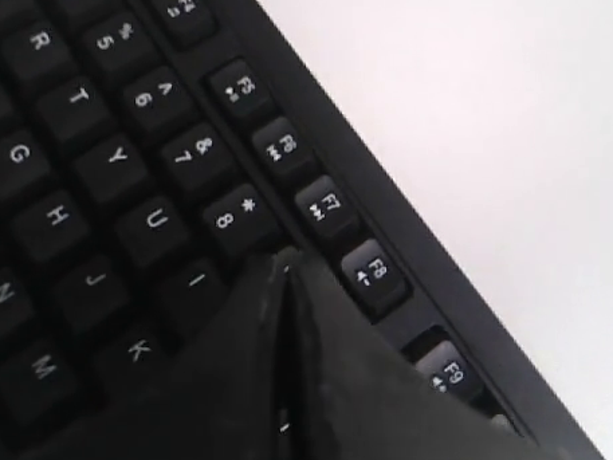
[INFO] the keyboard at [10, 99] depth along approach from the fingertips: 62 mm
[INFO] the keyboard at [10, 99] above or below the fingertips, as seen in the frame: Above
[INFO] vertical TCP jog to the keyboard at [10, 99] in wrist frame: Up: 28 mm
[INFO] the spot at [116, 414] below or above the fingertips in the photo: Below
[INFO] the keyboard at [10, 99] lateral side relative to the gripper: Left
